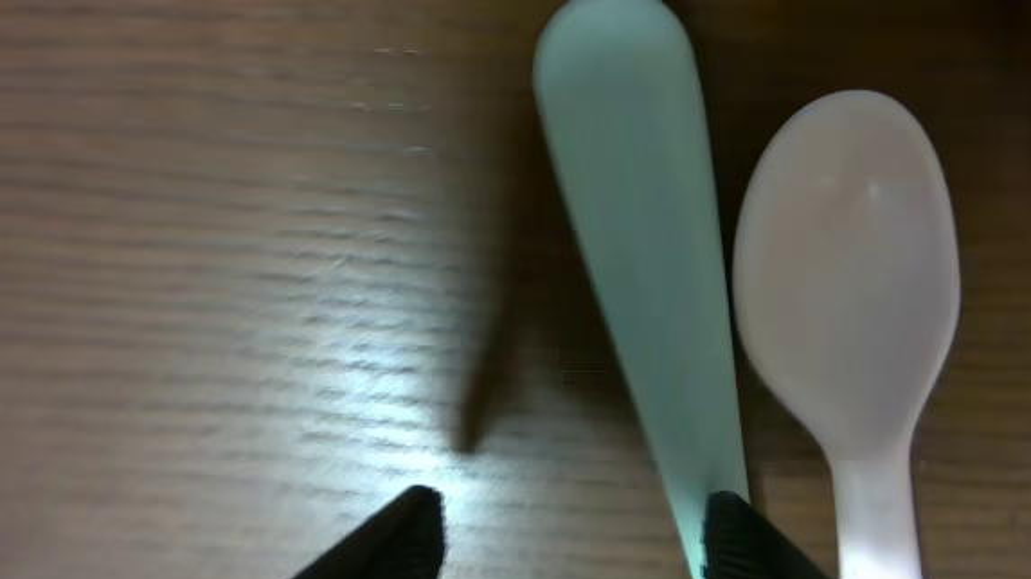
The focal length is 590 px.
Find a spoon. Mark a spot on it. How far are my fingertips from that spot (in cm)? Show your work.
Where the fingertips would meet: at (569, 535), depth ≈ 9.5 cm
Spoon: at (846, 268), depth ≈ 9.0 cm
Ahead = object depth − fingertip depth = 9.0 − 9.5 = -0.5 cm
Right of the fingertips ≈ 4.3 cm
Down from the fingertips ≈ -4.3 cm
Distance = √(ahead² + right² + down²) = √((-0.5)² + 4.3² + (-4.3)²) = 6.1 cm
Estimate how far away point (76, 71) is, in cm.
8.6
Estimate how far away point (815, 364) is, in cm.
9.6
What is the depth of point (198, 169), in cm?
9.1
